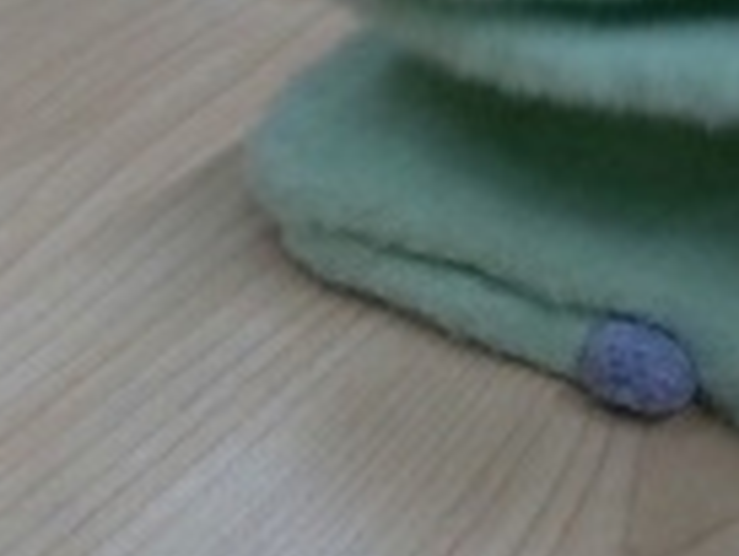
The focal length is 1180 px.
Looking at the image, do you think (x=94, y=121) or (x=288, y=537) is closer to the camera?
(x=288, y=537)

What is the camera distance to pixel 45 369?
178mm

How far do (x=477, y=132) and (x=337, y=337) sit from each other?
39mm

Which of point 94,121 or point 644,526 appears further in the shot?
point 94,121

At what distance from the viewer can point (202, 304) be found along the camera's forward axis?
19.1cm

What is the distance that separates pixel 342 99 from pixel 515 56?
0.038 m

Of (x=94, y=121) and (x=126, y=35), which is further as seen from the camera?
(x=126, y=35)

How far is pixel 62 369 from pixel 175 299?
0.077 feet

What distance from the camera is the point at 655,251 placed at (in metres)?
0.177

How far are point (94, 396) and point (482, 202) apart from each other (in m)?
0.065

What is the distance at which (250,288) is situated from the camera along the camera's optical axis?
0.195 m

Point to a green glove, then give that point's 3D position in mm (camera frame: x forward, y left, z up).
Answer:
(649,229), at (180, -40, 7)

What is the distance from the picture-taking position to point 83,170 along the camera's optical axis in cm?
22.0

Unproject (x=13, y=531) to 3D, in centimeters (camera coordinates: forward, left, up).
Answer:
(15.4, 4.9, -3.5)

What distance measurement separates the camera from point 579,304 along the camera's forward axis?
17.7cm

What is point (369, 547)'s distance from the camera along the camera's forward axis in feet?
0.511

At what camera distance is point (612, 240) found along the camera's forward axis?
178 millimetres

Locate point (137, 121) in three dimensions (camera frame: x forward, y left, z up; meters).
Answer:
(0.233, 0.047, 0.032)
